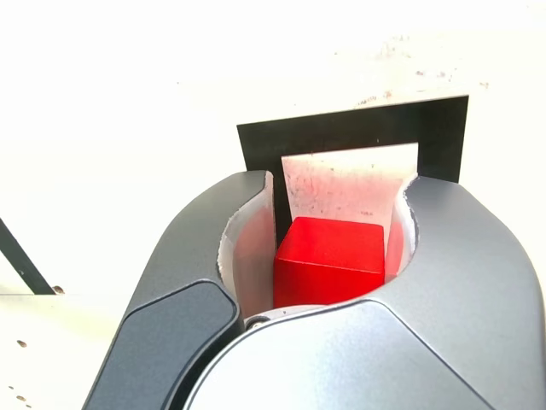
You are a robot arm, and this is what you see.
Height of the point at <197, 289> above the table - 10 cm.
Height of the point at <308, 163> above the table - 0 cm.
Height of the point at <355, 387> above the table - 12 cm.
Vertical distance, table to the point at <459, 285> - 9 cm.
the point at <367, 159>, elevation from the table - 0 cm.
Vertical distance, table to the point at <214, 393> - 12 cm.
